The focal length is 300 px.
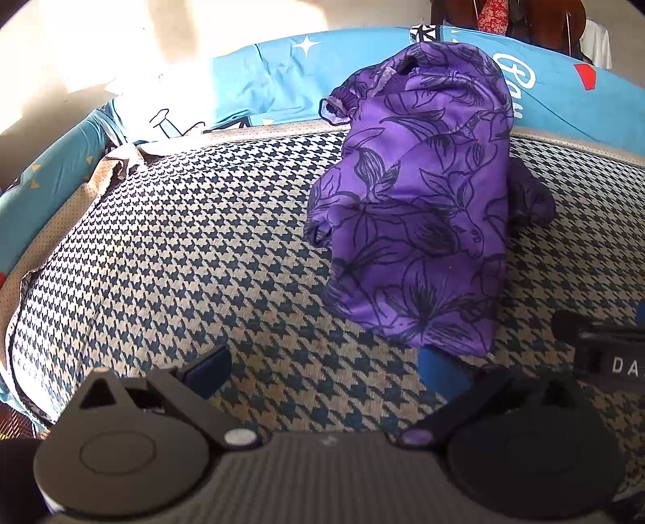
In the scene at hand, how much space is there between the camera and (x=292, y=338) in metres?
0.240

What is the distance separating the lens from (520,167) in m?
0.275

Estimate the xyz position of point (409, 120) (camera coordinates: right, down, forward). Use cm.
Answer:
(7.2, -14.0, 23.6)

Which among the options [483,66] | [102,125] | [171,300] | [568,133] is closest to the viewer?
[483,66]

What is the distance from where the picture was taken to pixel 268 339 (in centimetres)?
24.4

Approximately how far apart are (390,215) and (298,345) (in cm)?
12.7

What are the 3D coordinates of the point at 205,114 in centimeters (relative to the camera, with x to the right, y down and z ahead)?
(-24.2, -32.1, 49.1)

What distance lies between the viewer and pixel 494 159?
20.0 centimetres

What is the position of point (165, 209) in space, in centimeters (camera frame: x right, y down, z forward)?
(-24.4, -10.2, 39.3)

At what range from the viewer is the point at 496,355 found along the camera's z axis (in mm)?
201

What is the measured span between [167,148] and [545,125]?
73.4 cm

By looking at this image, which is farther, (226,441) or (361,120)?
(361,120)

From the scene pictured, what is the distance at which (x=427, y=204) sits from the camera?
24.5 cm

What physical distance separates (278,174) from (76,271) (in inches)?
13.48

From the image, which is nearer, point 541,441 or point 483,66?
point 541,441

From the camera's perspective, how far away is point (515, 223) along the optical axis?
0.247m

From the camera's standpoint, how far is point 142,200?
0.419m

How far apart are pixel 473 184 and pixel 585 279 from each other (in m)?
0.168

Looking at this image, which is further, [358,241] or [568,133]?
[568,133]

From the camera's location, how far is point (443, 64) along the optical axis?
0.747ft

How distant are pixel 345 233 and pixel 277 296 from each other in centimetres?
9.3

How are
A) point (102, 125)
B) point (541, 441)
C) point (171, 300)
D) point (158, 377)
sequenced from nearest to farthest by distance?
point (541, 441) < point (158, 377) < point (171, 300) < point (102, 125)

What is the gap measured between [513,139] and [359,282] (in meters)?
0.400
